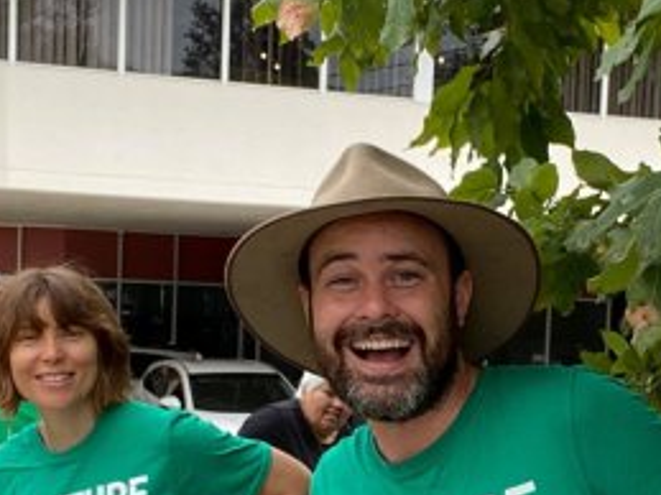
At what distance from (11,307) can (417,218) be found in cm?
144

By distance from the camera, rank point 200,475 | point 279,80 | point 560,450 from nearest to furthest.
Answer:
point 560,450
point 200,475
point 279,80

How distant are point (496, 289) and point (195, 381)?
8.45m

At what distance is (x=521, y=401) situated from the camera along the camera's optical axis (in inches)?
81.6

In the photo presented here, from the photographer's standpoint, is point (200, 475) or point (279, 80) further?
point (279, 80)

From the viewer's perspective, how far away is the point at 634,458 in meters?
1.95

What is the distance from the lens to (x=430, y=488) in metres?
2.06

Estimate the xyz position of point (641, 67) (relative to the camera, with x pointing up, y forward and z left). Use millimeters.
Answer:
(324, 2390, -565)

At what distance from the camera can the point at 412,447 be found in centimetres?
214

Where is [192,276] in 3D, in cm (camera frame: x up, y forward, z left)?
(-42, 1839, 190)

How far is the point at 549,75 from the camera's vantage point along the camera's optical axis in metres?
2.39

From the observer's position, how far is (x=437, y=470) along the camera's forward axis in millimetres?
2067

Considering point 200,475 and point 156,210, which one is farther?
point 156,210

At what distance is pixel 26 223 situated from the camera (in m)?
16.6

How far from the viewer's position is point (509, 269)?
224cm

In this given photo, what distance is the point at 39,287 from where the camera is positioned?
11.0ft

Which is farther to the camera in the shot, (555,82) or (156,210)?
(156,210)

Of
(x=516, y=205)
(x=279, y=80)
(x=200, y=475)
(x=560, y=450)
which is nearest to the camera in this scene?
(x=560, y=450)

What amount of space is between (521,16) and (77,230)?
16.0 m

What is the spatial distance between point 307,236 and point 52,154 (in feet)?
35.4

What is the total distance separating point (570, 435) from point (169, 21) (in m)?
11.8

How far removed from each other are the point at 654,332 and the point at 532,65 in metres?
0.53

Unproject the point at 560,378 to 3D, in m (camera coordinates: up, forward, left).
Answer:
(-0.21, 2.07, -0.37)
